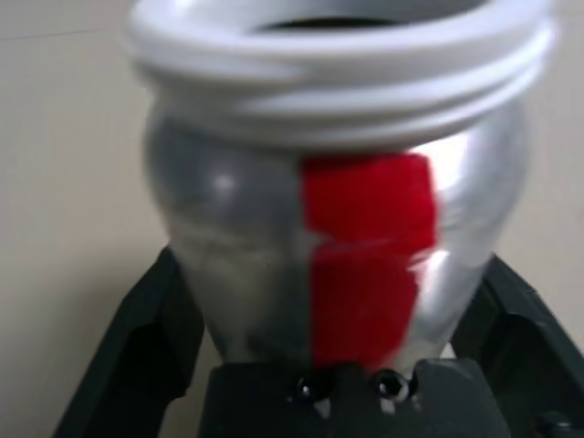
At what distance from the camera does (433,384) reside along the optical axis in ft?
0.199

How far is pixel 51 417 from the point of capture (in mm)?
117

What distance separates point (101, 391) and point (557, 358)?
0.086m

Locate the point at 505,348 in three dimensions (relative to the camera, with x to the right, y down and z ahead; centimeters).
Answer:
(4.7, 2.8, 7.9)

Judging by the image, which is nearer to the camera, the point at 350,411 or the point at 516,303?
the point at 350,411

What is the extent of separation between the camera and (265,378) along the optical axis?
6.3 cm

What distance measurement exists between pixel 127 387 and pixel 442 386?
2.36 inches

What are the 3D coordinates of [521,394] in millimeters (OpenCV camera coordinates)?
(47, 36, 74)

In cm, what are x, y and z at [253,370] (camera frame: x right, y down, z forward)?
(-0.8, 2.7, 6.5)

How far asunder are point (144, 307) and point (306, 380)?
0.043 meters

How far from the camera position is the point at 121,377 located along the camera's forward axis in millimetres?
70

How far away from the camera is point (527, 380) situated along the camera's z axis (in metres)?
0.074

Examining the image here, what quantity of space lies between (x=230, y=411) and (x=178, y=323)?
0.036 metres

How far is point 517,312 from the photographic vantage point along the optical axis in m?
0.077

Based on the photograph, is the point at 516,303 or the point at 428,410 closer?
the point at 428,410

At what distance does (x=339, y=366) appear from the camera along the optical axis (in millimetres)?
64

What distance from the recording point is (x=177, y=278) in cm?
9.5

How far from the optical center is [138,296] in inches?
3.40

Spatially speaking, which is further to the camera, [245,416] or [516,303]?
[516,303]

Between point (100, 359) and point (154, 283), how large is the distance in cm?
2.4
